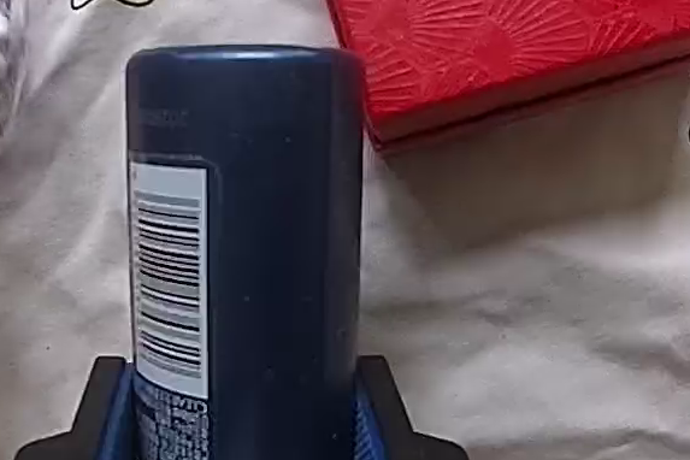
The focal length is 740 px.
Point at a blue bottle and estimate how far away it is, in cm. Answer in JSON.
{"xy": [240, 393], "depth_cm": 9.8}
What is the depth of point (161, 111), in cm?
9.8
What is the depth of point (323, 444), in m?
0.10
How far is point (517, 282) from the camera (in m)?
0.14
